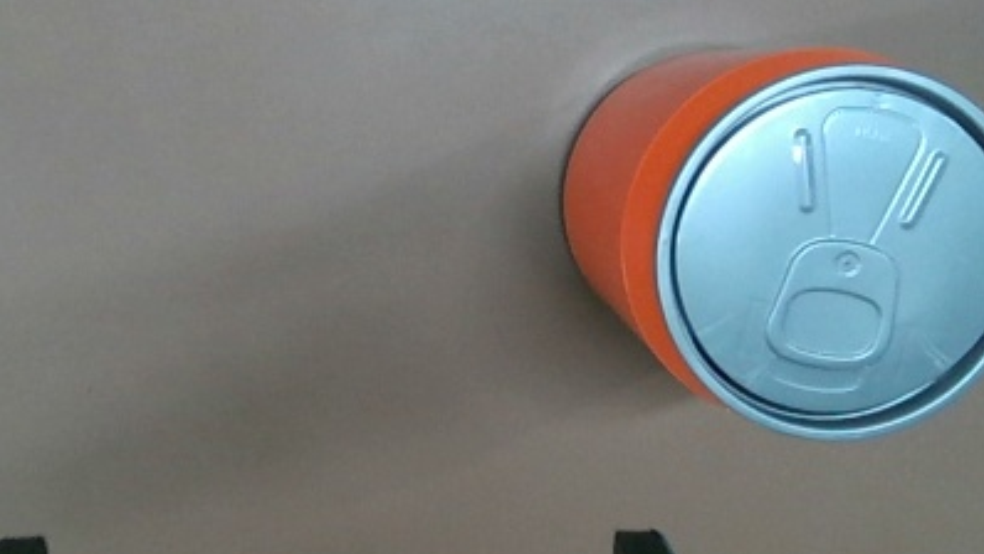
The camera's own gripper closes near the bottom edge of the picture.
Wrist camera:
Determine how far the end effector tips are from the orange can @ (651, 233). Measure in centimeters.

Approximately 29.3 centimetres.

